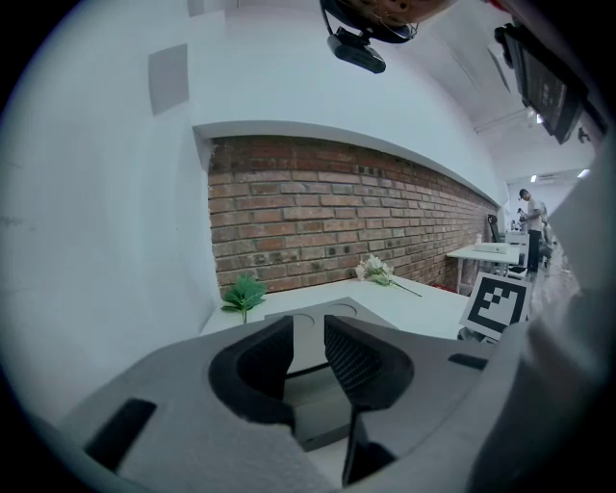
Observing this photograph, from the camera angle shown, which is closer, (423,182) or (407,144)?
(407,144)

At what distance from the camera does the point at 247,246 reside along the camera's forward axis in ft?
1.83

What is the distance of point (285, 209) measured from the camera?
0.59m

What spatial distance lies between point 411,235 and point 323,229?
24.28 inches

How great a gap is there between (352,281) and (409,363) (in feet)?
2.10

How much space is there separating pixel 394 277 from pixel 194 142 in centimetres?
100.7

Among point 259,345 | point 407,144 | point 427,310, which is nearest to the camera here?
point 259,345

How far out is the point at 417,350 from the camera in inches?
1.89

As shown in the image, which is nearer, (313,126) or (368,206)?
(313,126)

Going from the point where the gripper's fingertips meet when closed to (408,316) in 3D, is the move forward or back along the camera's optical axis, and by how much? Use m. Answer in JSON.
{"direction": "forward", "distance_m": 0.216}

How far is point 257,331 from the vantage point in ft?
0.25

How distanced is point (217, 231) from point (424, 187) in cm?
132.3

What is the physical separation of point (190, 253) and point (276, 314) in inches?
12.60

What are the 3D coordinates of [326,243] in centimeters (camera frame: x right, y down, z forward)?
(8.8, -1.1, 65.2)

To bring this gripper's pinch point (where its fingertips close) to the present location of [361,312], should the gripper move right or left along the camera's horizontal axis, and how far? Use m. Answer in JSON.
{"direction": "right", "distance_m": 0.117}

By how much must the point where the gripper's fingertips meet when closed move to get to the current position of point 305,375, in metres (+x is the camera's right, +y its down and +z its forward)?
(-0.010, 0.138, 0.062)

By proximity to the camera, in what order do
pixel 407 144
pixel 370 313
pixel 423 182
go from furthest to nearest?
1. pixel 423 182
2. pixel 407 144
3. pixel 370 313

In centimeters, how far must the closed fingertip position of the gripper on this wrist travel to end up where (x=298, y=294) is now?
47.5

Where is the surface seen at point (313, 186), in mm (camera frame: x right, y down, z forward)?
(27, -268, 625)

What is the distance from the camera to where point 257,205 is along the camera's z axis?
0.56 meters

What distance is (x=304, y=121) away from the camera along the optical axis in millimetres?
448

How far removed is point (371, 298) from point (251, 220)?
0.54 metres

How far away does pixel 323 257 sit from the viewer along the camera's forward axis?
65.1 cm

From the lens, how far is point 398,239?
780 millimetres

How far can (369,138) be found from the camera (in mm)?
550

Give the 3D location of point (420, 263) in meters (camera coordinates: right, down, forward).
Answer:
(0.780, 0.123, 0.852)

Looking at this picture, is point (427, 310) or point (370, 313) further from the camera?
point (427, 310)
